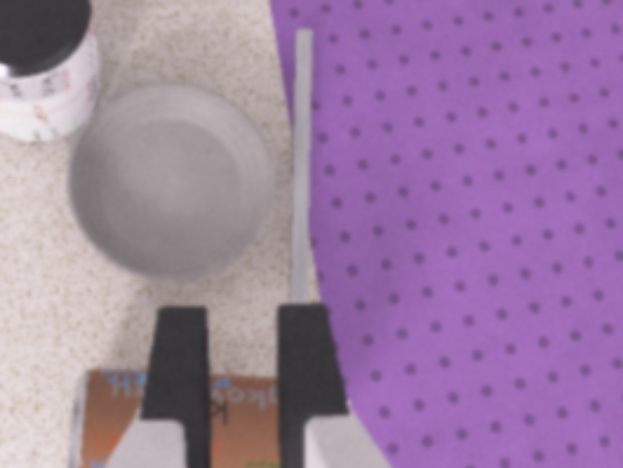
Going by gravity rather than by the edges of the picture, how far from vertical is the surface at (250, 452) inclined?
~86°
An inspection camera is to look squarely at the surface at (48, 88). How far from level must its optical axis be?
~0°
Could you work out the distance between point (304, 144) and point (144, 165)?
~9.9 cm
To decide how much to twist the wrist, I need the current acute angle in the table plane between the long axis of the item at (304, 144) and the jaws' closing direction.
~87°
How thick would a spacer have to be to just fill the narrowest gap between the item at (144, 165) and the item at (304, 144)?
~1.9 cm
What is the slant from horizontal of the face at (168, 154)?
~0°
